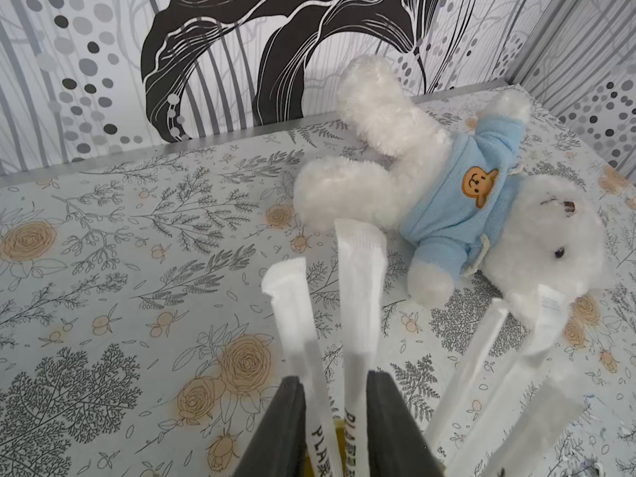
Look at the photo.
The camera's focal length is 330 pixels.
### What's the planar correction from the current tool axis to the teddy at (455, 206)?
You'd move 117 millimeters right and 58 millimeters down.

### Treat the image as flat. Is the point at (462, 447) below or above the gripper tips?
The point at (462, 447) appears below the gripper tips in the image.

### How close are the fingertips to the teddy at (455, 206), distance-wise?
253 millimeters, roughly.

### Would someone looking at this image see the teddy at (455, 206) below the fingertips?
No.

